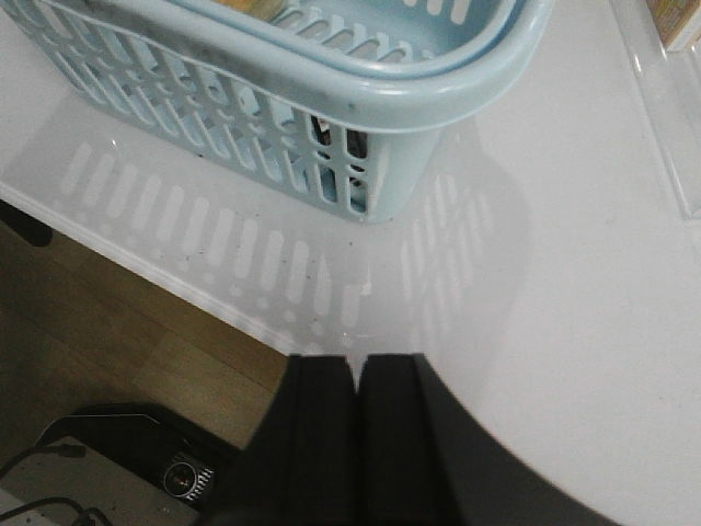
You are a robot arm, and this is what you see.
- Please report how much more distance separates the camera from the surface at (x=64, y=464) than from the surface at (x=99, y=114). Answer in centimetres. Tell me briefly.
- The surface at (x=64, y=464) is farther by 43 centimetres.
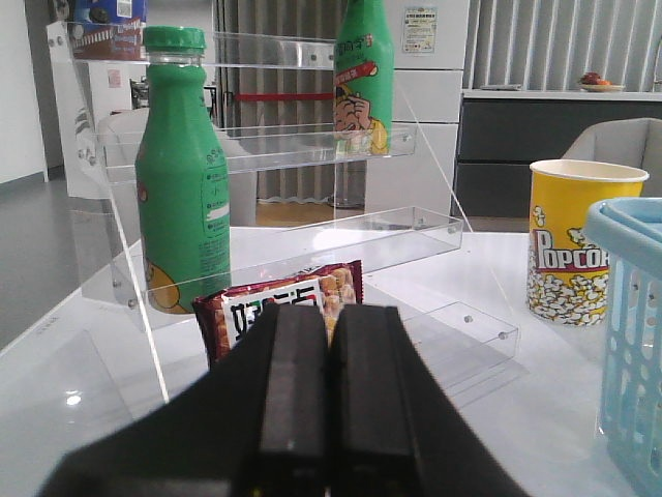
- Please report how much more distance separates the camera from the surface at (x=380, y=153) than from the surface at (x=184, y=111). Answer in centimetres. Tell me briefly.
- The surface at (x=380, y=153) is farther by 20 centimetres.
